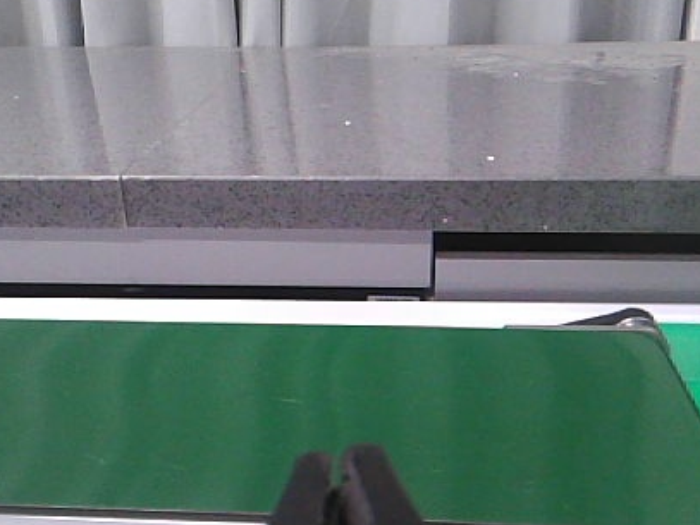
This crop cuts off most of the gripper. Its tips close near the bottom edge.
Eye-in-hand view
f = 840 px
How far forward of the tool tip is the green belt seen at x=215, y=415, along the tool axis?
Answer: 22.2cm
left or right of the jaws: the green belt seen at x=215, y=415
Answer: left
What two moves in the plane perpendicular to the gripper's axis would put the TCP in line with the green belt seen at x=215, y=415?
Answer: left 5.4cm and down 10.9cm
